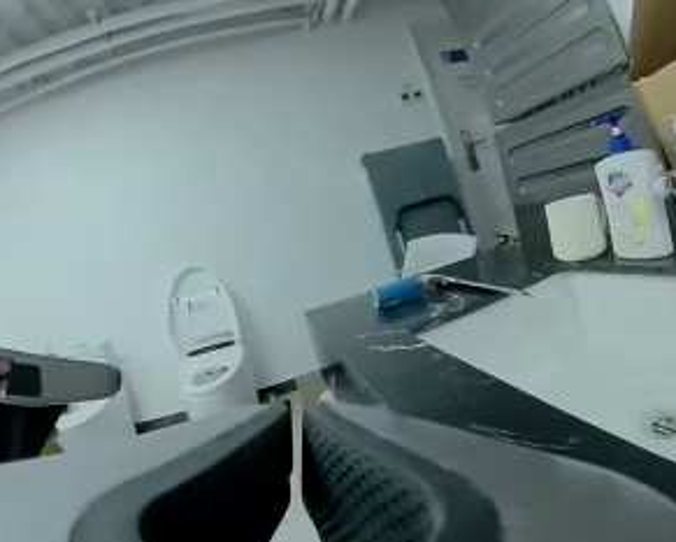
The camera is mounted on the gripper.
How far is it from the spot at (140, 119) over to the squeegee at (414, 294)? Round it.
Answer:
Roughly 2.4 m.
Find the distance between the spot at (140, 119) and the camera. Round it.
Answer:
Roughly 2.1 m.
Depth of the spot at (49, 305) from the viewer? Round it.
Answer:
Roughly 2.0 m.
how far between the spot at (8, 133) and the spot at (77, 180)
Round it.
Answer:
Roughly 0.8 m.
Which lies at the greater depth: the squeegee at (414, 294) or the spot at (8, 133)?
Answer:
The spot at (8, 133).
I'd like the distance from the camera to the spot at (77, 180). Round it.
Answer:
Roughly 2.0 m.
